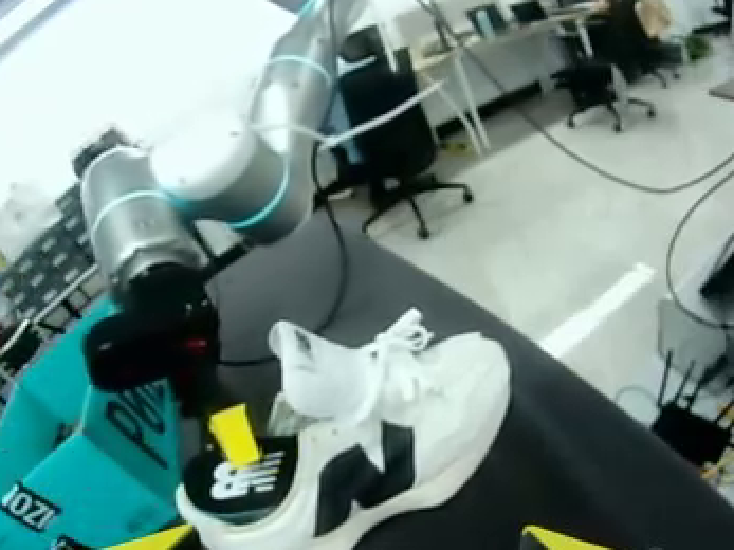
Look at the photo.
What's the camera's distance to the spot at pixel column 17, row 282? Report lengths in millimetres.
2294 mm
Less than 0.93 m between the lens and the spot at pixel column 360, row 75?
No
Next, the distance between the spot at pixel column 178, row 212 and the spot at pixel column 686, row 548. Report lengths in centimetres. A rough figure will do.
50 cm
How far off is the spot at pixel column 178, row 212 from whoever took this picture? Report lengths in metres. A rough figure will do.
0.40 m
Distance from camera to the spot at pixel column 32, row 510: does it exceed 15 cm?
Yes
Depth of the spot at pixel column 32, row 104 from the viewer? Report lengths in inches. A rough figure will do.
91 in
